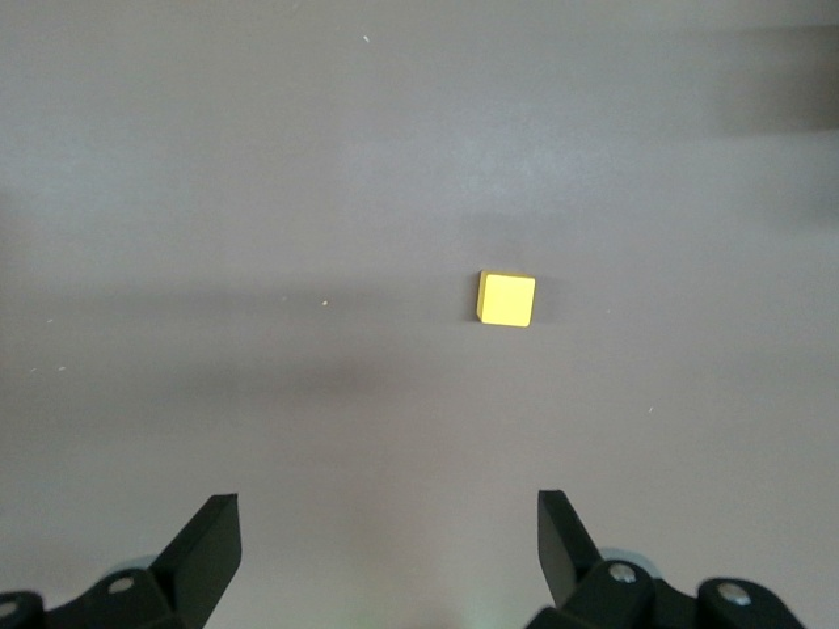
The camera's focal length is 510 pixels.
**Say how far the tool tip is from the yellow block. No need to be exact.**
373 millimetres

